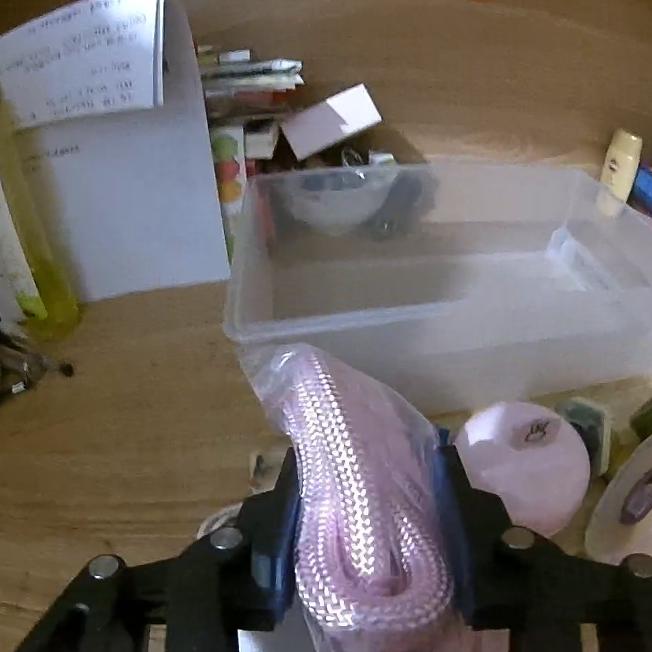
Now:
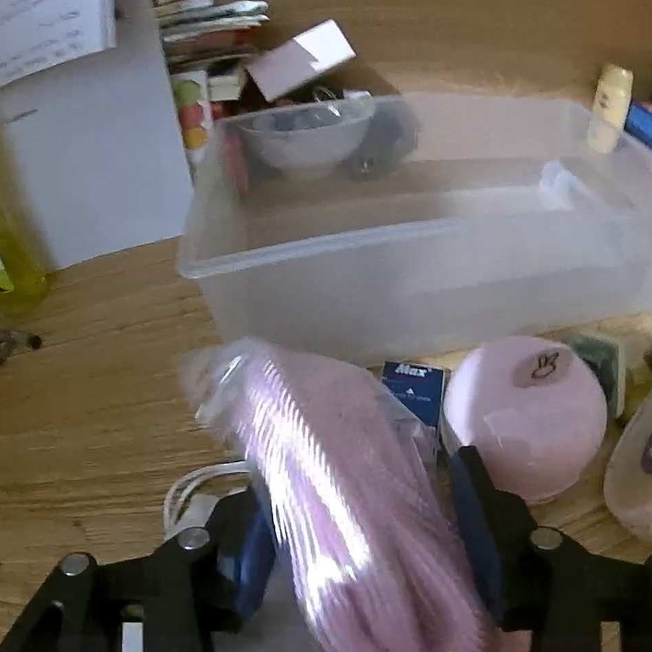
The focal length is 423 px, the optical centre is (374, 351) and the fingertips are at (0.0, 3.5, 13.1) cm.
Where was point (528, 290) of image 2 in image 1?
[529, 359]
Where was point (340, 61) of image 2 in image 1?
[367, 125]
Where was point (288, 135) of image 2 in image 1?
[316, 195]
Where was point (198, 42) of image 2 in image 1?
[237, 100]
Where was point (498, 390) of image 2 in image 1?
[495, 449]
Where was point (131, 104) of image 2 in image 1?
[172, 156]
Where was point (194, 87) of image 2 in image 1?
[231, 143]
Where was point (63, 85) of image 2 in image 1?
[108, 128]
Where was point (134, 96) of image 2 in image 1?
[176, 149]
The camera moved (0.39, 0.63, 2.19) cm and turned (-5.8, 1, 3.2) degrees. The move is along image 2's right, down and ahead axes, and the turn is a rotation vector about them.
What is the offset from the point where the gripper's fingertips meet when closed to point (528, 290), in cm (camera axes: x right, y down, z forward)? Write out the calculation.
Same point in image 1: (529, 359)
Lens distortion: too large to triangulate
Estimated depth ≈ 17.3 cm
Right of the camera ≈ 6.6 cm
Down from the camera ≈ -2.6 cm
From the fingertips = (right, down, depth) - fingertips = (6.6, -2.6, 17.3) - (0.0, 3.5, 13.1) = (6.6, -6.1, 4.2) cm
Between the fingers? no
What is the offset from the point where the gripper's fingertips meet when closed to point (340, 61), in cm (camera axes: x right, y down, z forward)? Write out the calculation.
Same point in image 1: (367, 125)
Lens distortion: too large to triangulate
Estimated depth ≈ 24.7 cm
Right of the camera ≈ -2.5 cm
Down from the camera ≈ -20.5 cm
From the fingertips = (right, down, depth) - fingertips = (-2.5, -20.5, 24.7) - (0.0, 3.5, 13.1) = (-2.5, -24.0, 11.6) cm
Between the fingers? no
